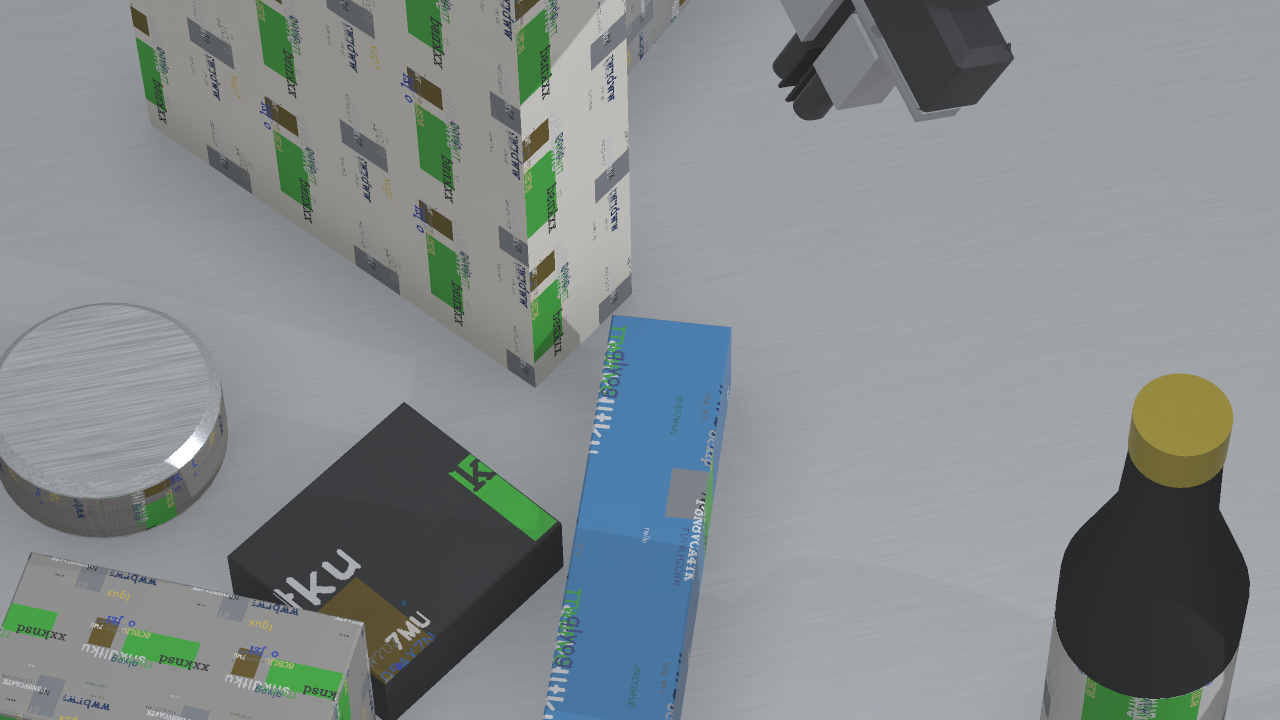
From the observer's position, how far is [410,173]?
1.486m

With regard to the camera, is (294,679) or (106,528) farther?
(106,528)

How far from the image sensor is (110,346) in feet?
4.938

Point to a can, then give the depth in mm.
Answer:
(109, 420), 1486 mm

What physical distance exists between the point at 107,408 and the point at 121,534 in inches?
1.79

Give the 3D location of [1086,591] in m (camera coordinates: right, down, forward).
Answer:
(0.140, 0.072, 1.306)

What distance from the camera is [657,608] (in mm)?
1435

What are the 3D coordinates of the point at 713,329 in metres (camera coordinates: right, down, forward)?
(0.026, -0.011, 1.503)

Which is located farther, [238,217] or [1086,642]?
[238,217]

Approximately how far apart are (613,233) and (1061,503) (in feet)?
0.620

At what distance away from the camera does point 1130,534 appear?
4.203ft

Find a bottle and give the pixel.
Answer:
(1154,574)

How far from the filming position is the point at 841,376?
5.041ft

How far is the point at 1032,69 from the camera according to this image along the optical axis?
1.619m

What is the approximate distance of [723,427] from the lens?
4.982 feet

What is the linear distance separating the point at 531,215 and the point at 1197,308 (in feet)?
0.876

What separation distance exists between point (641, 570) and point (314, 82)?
212 mm

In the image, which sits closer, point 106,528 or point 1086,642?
point 1086,642

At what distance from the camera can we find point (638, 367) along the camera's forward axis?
1494 mm
